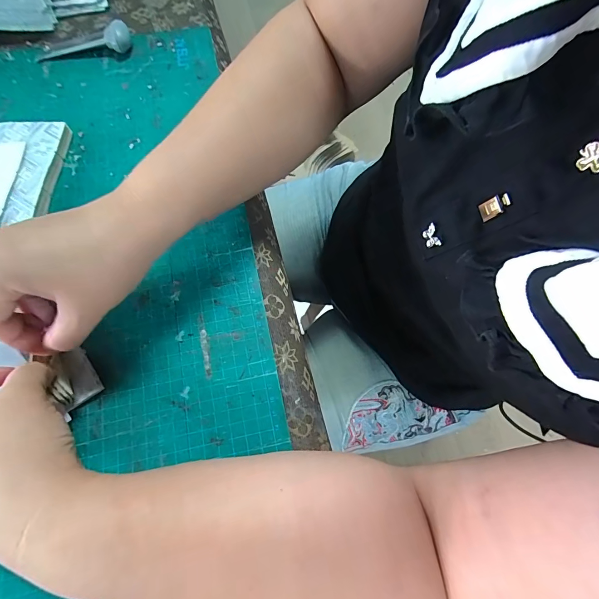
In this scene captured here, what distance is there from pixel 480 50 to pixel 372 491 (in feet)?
0.728

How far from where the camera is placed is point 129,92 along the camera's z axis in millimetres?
353

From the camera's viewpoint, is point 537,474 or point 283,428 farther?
point 283,428

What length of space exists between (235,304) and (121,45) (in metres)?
0.322

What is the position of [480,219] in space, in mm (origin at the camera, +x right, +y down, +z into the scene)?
(105, -46, 199)

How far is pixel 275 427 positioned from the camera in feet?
0.817

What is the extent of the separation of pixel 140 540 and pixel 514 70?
255 mm

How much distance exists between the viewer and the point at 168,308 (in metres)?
0.278

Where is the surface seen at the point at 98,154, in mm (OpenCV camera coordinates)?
(-193, -139, 329)

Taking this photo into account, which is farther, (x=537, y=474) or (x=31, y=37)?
(x=31, y=37)

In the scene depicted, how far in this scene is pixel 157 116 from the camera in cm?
34.3

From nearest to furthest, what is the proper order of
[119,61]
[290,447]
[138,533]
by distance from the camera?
[138,533]
[290,447]
[119,61]

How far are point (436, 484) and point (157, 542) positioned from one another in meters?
0.153

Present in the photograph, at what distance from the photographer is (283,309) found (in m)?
0.290

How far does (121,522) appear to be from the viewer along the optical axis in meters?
0.154

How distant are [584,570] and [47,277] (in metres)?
0.284

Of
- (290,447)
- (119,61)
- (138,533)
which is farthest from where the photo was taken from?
(119,61)

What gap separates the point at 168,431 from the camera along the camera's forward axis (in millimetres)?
246

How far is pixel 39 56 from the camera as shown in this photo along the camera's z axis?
1.213 feet

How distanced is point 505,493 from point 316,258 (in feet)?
1.163

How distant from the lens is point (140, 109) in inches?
13.70

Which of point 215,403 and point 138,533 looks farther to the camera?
point 215,403

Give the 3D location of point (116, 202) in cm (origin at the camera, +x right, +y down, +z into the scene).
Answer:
(-11.2, -5.9, 21.1)
